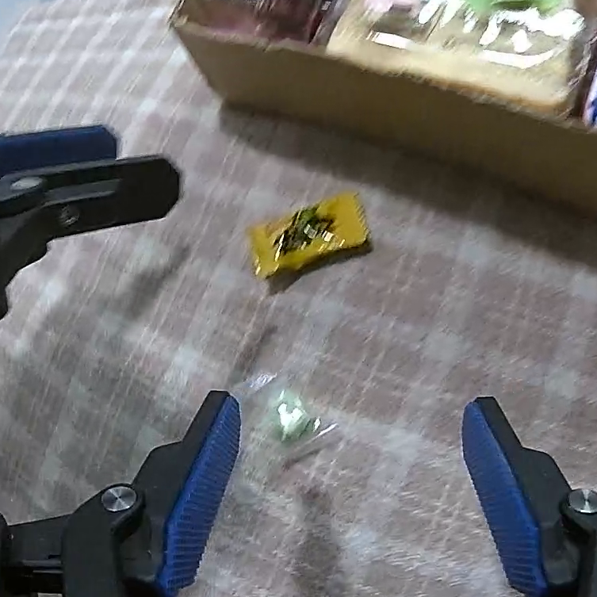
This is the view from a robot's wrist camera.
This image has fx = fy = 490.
Q: Please report the distance between the lens and the cardboard box.
A: Approximately 16.2 centimetres
Q: Estimate the actual length of the yellow candy packet.
A: Approximately 4.9 centimetres
Q: Compute the depth of the green sweet in camera coordinates.
A: Approximately 17.3 centimetres
